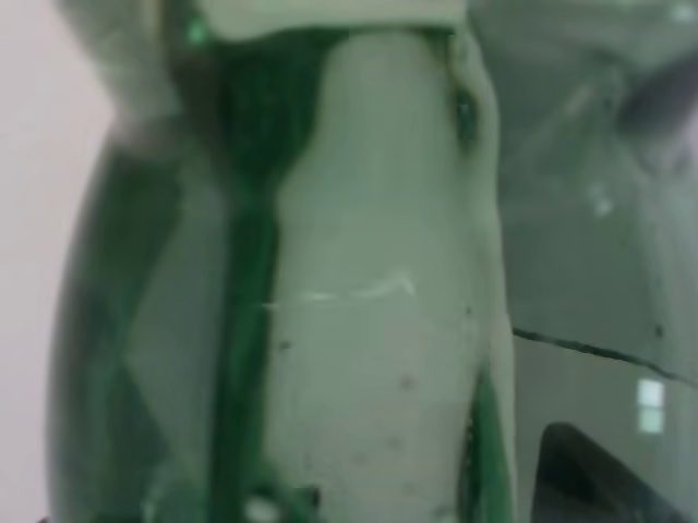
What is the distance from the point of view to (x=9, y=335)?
0.663 ft

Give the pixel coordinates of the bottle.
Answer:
[371,283]

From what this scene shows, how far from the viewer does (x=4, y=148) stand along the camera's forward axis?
0.630ft

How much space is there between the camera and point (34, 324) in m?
0.21
